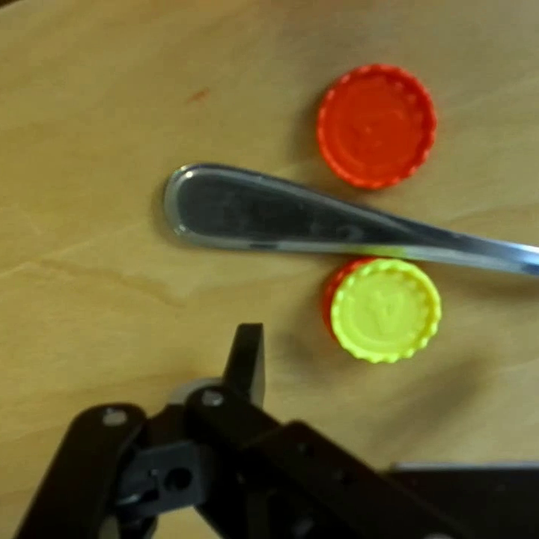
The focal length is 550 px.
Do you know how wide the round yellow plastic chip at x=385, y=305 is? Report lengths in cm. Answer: Around 3 cm.
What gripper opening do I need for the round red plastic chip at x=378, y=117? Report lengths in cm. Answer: Around 3 cm.
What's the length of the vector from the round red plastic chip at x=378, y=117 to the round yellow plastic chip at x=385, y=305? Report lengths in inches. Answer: Around 2 in.
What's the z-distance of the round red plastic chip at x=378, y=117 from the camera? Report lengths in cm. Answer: Around 14 cm.
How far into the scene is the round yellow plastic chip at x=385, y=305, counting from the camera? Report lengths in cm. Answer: Around 16 cm.
